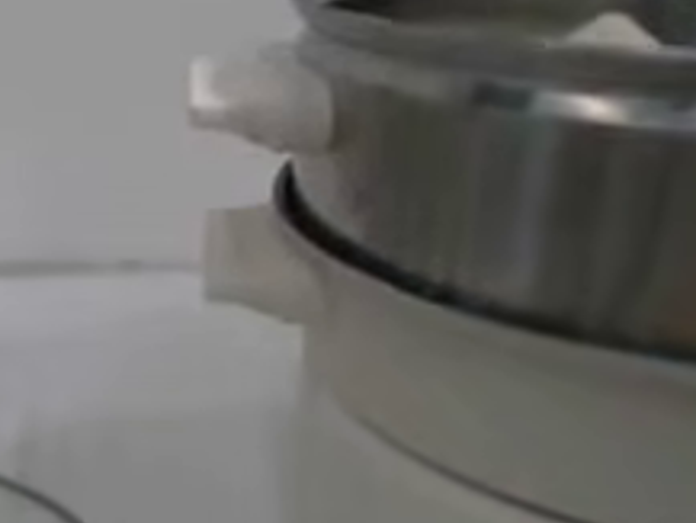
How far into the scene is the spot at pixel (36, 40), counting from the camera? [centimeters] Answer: 68.5
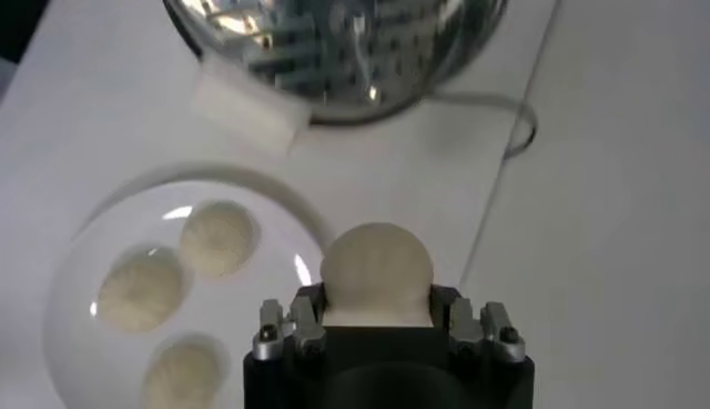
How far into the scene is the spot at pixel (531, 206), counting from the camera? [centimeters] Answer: 56.2
